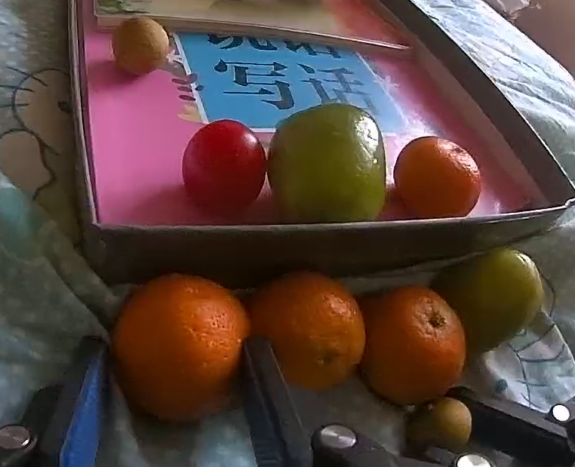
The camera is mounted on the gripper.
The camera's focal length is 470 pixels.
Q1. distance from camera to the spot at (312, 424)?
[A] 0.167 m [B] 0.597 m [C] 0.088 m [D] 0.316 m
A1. [C]

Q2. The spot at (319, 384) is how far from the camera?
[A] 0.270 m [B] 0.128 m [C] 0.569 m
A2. [B]

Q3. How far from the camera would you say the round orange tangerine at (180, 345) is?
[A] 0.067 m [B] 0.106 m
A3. [B]

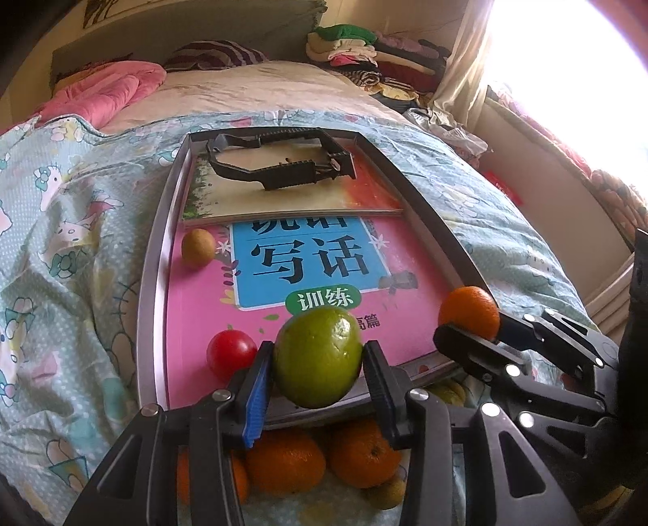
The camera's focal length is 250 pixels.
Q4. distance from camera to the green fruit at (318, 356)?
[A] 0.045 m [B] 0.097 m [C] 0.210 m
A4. [B]

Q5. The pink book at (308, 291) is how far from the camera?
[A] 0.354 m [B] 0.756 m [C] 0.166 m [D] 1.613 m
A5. [C]

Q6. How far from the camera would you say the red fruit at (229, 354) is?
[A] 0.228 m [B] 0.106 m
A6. [B]

